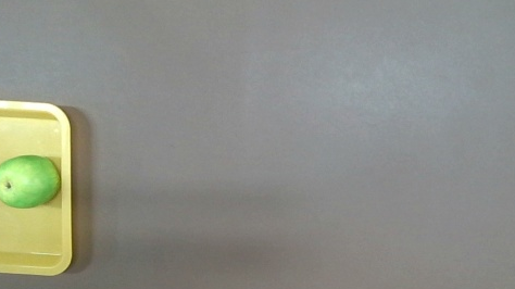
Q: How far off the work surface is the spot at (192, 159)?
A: About 0.0 in.
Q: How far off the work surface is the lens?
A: About 25.3 in.
